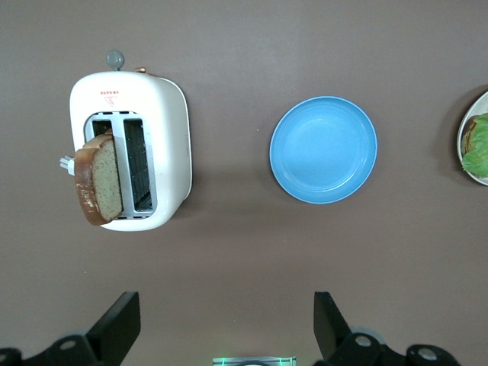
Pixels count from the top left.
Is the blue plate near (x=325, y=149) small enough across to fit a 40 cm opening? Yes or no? yes
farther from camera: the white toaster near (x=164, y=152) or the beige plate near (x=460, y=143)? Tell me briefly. The beige plate, by depth.
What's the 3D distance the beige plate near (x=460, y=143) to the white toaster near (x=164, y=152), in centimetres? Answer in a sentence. My estimate is 54 cm.
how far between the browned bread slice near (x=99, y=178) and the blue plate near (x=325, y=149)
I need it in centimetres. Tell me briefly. Straight line: 39 cm.
